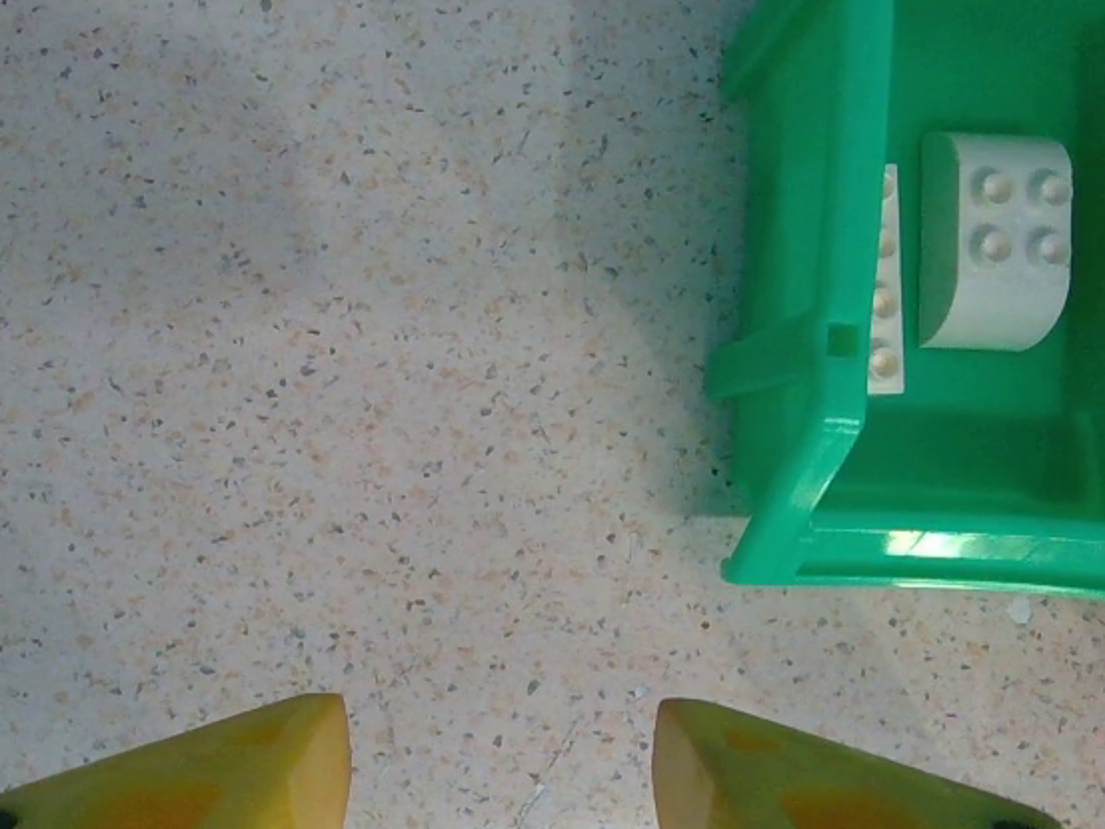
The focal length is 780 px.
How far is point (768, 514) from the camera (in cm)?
17.9
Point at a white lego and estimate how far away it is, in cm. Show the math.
Pixel: (998, 190)
Edge pixels: (992, 348), (998, 136)
Apparent size = sqrt((998 - 992)^2 + (348 - 136)^2) = 212 px
Real size: about 5.9 cm
Distance = focal length * real size / apparent size = 780 * 5.9 / 212 = 21.7 cm
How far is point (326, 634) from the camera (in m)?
0.226
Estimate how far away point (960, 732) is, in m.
0.233
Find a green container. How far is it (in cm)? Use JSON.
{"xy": [984, 476], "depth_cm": 23.0}
